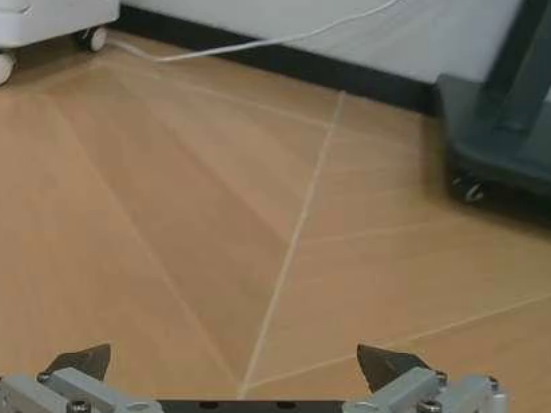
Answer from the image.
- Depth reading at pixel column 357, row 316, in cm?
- 44.6 cm
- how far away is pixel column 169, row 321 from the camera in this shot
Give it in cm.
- 37.9 cm
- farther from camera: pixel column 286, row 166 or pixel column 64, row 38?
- pixel column 64, row 38
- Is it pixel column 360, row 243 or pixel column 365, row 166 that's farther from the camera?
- pixel column 365, row 166
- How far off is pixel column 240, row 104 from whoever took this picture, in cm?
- 85.8 cm
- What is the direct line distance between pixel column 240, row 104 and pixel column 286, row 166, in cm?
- 21.7 cm
